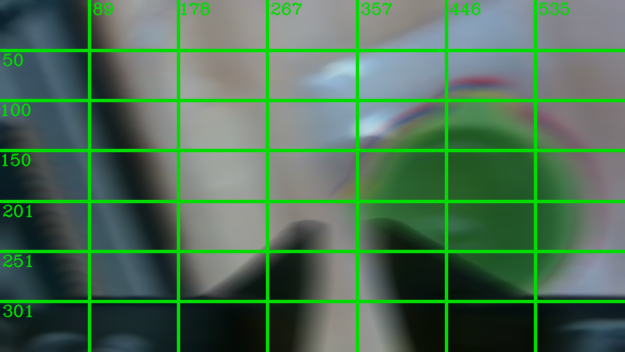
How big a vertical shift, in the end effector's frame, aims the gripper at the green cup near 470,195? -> Nudge it 0.7 centimeters up.
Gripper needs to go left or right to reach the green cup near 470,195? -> Confirmed: right.
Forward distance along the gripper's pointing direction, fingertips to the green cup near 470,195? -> The green cup near 470,195: 1.7 centimeters.
